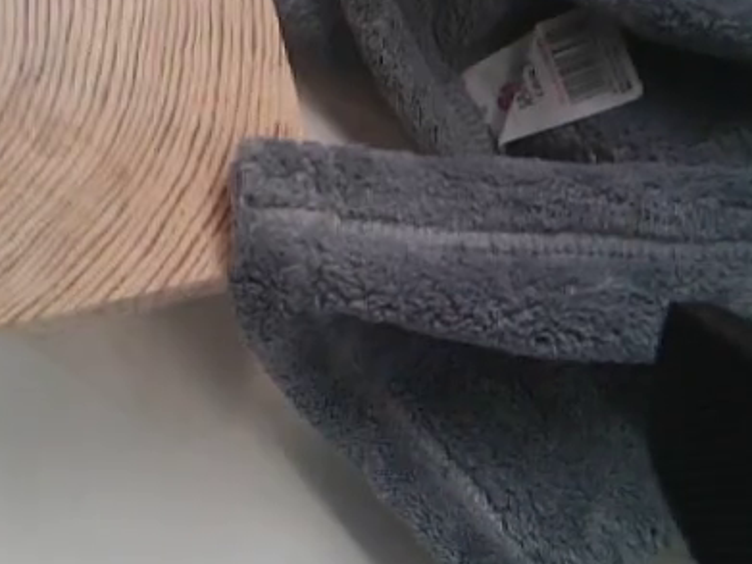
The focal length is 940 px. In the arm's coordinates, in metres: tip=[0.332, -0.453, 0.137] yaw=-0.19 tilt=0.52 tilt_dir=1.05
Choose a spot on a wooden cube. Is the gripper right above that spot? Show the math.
Wooden cube: at (102, 126)
Where the gripper would land: (186, 337)
Gap right in the image ≈ -0.026 m
Gap up in the image ≈ 0.051 m
Image right, in the arm's axes = (cos(yaw), sin(yaw)) = (cos(-0.19), sin(-0.19)) = (0.982, -0.189)
Image up, in the arm's axes = (-sin(yaw), cos(yaw)) = (0.189, 0.982)
Move = gap right * image right + gap up * image up = -0.026 * (0.982, -0.189) + 0.051 * (0.189, 0.982) = (-0.016, 0.055) m
Target = tip + move = (0.332, -0.453) + (-0.016, 0.055) = (0.316, -0.398) m
Distance to move = sqrt((-0.016)^2 + 0.055^2) = 0.057 m
Lined up (within 0.02 m)? 0.057 >= 0.02, so no
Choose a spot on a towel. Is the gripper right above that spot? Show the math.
Towel: at (574, 260)
Where the gripper would land: (186, 337)
Gap right in the image ≈ 0.084 m
Gap up in the image ≈ 0.021 m
Image right, in the arm's axes = (cos(yaw), sin(yaw)) = (cos(-0.19), sin(-0.19)) = (0.982, -0.189)
Image up, in the arm's axes = (-sin(yaw), cos(yaw)) = (0.189, 0.982)
Move = gap right * image right + gap up * image up = 0.084 * (0.982, -0.189) + 0.021 * (0.189, 0.982) = (0.086, 0.005) m
Target = tip + move = (0.332, -0.453) + (0.086, 0.005) = (0.418, -0.448) m
Distance to move = sqrt(0.086^2 + 0.005^2) = 0.086 m
Lined up (within 0.02 m)? 0.086 >= 0.02, so no
